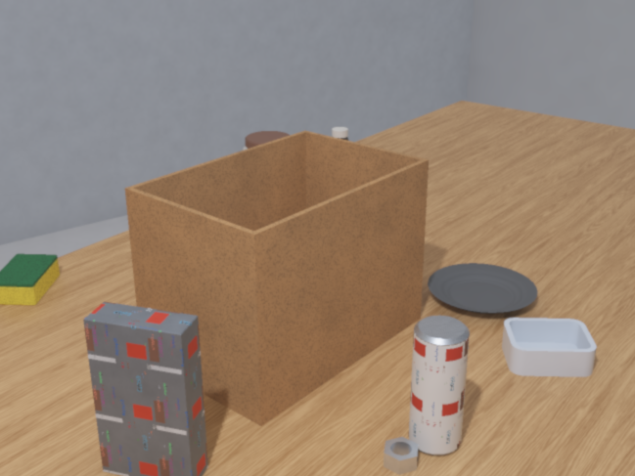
(1) Calculate the distance from the nut @ (400, 455) to the can @ (438, 384). (Unit: centimeters)
Solution: 8.0 centimeters.
(2) From where this photo was taken, how far away is the nut @ (400, 455), in centimeters?
Solution: 77.2 centimeters.
(3) Find out if the can @ (438, 384) is farther than 200 centimeters from the camera
Return a boolean.
Solution: False
